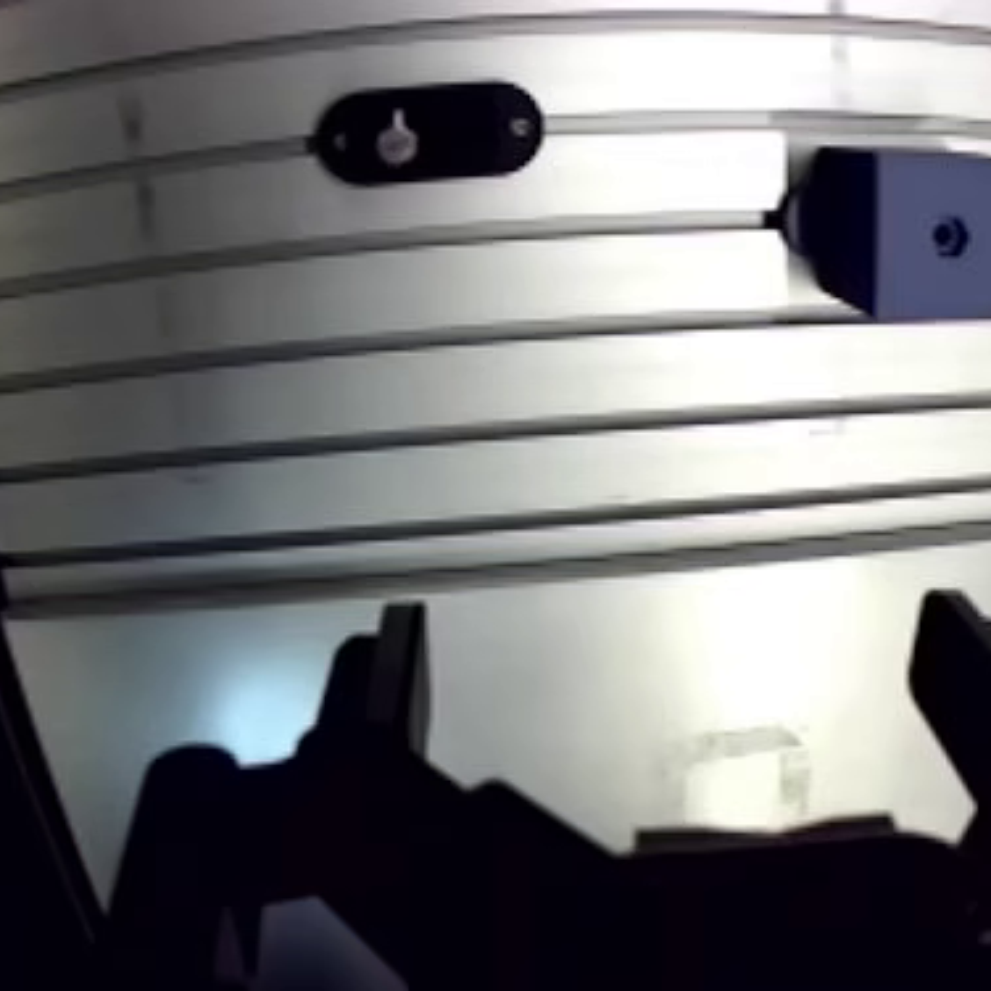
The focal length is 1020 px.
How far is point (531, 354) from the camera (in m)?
0.494
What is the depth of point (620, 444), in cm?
51.3
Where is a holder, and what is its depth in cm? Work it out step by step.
Position in the image: (425, 135)
Endpoints: (306, 143), (543, 123)
Size in pixels = √((543 - 306)² + (143 - 123)²) = 238 px
True size ≈ 10.9 cm
Distance from the camera = focal length × true size / size in pixels = 1020 × 10.9 / 238 = 46.7 cm
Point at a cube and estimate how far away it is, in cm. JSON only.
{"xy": [918, 233], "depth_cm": 40.9}
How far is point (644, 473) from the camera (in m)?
0.520
